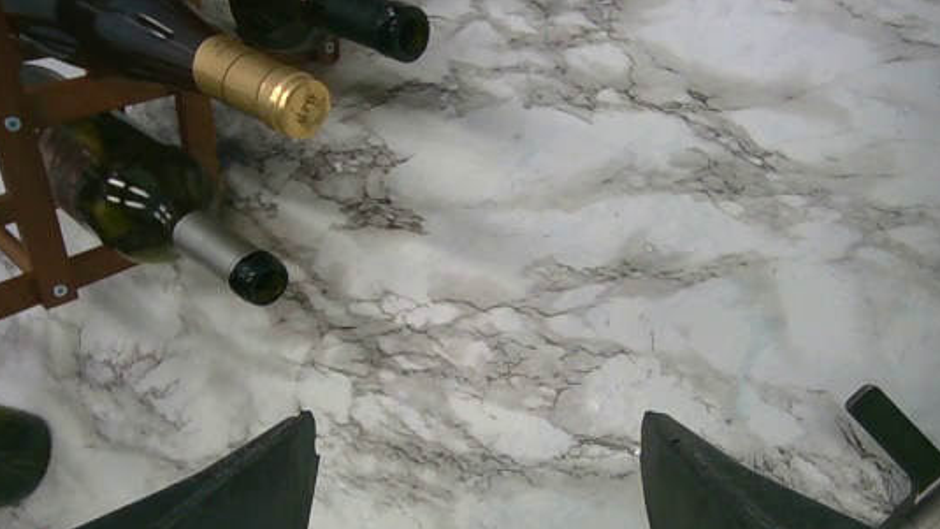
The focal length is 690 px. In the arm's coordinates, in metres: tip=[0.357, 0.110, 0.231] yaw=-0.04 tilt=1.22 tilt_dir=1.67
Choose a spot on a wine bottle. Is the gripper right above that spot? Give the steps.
Wine bottle: at (132, 187)
Where the gripper would land: (649, 508)
Offset right in the image ≈ -0.260 m
Offset up in the image ≈ 0.180 m
Image right, in the arm's axes = (cos(yaw), sin(yaw)) = (cos(-0.04), sin(-0.04)) = (0.999, -0.040)
Image up, in the arm's axes = (-sin(yaw), cos(yaw)) = (0.040, 0.999)
Move = offset right × image right + offset up × image up = -0.260 × (0.999, -0.040) + 0.180 × (0.040, 0.999) = (-0.253, 0.190) m
New position = tip + move = (0.357, 0.110) + (-0.253, 0.190) = (0.104, 0.300) m
Length of the move = √((-0.253)² + 0.190²) = 0.316 m
Lined up (within 0.02 m)? 0.316 ≥ 0.02, so no
